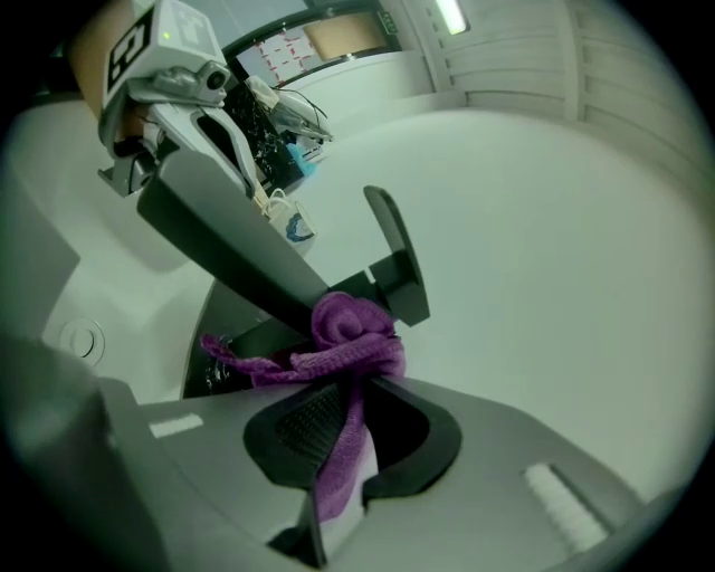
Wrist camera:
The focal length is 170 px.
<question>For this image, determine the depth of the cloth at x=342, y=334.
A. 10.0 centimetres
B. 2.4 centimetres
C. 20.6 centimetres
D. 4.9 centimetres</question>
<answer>A. 10.0 centimetres</answer>
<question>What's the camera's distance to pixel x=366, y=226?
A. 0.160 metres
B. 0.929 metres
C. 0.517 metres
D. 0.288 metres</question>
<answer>D. 0.288 metres</answer>
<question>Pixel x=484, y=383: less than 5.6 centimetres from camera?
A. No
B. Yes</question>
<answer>A. No</answer>
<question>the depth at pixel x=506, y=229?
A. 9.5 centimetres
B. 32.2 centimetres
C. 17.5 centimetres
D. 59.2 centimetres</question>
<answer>C. 17.5 centimetres</answer>
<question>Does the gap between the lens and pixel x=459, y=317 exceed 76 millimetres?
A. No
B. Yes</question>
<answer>B. Yes</answer>
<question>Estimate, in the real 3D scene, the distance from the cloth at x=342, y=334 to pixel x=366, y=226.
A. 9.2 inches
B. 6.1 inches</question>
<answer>A. 9.2 inches</answer>
